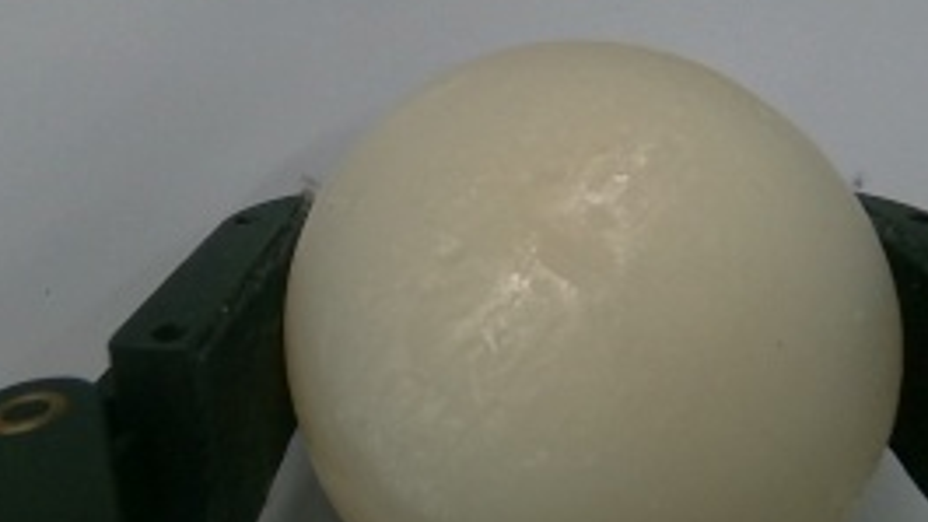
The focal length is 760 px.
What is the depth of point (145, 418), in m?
0.07
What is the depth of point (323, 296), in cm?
7.5
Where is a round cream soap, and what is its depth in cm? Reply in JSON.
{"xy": [593, 324], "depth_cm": 6.7}
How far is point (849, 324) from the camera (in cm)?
7.3
